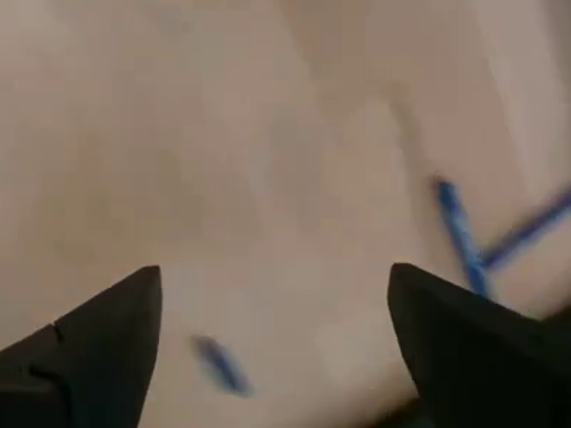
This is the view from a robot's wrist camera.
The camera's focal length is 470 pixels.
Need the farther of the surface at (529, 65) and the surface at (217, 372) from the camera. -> The surface at (529, 65)
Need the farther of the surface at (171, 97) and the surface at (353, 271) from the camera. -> The surface at (353, 271)
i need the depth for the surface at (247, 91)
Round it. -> About 21 cm
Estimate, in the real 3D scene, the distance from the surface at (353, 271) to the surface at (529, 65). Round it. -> About 14 cm
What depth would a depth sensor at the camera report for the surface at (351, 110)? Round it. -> About 23 cm
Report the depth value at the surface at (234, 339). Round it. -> About 22 cm
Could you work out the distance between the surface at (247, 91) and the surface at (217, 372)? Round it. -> About 13 cm
